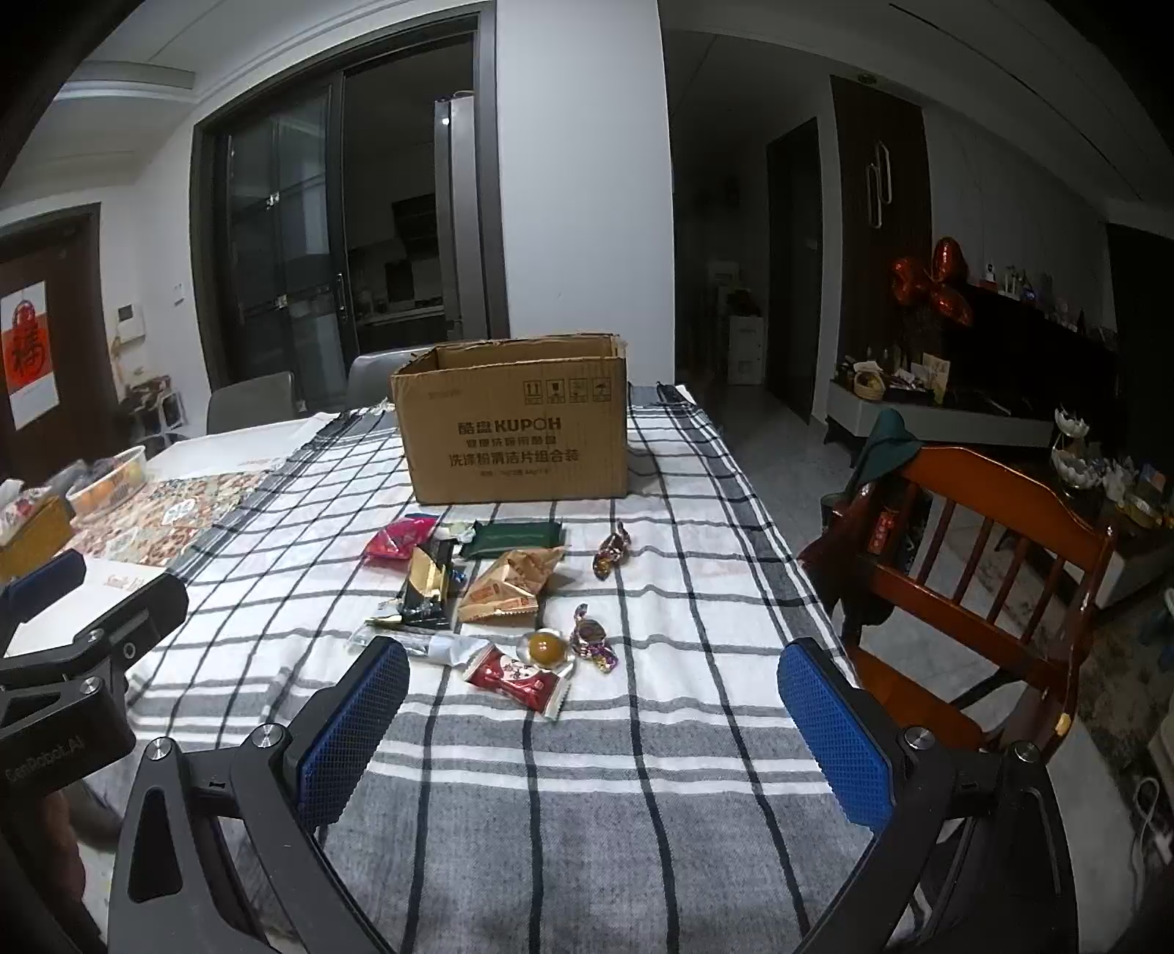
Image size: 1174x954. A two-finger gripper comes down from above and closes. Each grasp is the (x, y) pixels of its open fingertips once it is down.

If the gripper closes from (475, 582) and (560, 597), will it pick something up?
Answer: Yes

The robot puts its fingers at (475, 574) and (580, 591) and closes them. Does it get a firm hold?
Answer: Yes

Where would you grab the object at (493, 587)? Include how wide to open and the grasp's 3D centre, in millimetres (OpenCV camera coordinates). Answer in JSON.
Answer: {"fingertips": [[464, 586], [559, 598]], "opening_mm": 78, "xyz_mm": [-63, 65, 333]}

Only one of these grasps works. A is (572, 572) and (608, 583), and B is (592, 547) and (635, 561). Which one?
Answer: B

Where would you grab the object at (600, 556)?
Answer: [[593, 548], [633, 561]]

